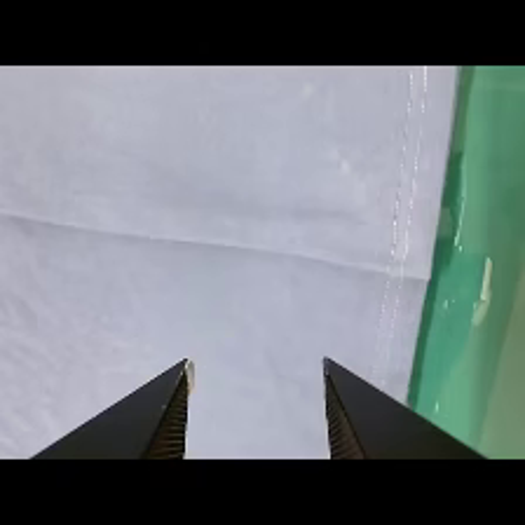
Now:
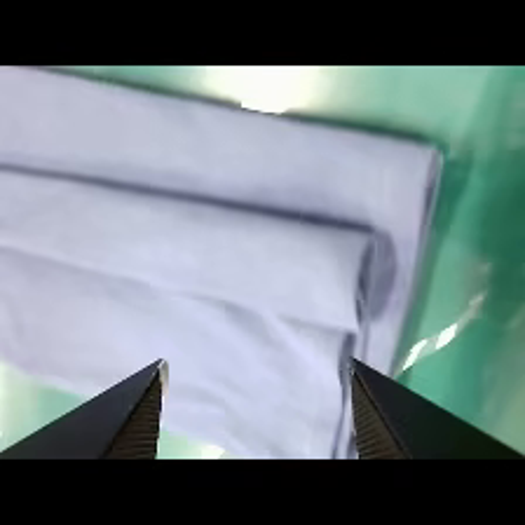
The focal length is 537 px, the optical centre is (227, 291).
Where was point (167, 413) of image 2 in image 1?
[213, 405]
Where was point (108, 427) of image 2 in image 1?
on the gripper
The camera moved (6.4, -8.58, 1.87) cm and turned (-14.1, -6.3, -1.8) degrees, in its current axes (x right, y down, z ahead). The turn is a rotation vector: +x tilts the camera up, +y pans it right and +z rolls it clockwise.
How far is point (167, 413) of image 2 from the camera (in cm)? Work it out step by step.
Match in image 1: (213, 405)
Lens distortion: small
Corrected for the turn = (213, 405) rotated by (14.1, 6.3, 1.8) degrees = (271, 272)
Parallax in y = 272 − 413 = -141 px
Pixels from centre = 272 − 291 = -19 px
Depth = (focal length × move down − pixels from centre × move ahead) / parallax = (537 × (-8.58) − (-19) × 1.87) / (-141) = (-4607.46 − (-35.53)) / (-141) = -4571.93 / (-141) = 32.4 cm
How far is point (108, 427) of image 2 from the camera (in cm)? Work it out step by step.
Match in image 1: it moves with the camera, so can't triangulate
Depth by eye ≈ 12.0 cm
